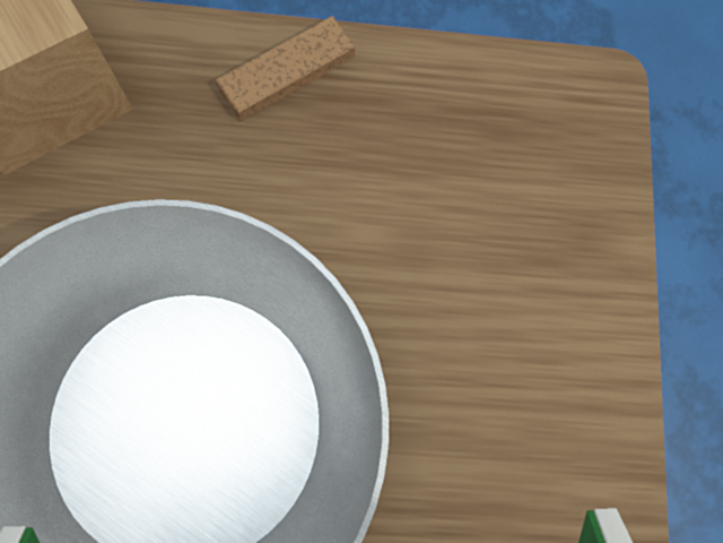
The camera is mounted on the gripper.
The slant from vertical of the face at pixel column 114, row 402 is 90 deg.
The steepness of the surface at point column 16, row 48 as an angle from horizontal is 0 deg.
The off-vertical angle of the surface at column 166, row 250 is 23 deg.
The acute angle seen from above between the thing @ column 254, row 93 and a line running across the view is 34 deg.
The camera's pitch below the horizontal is 76 deg.
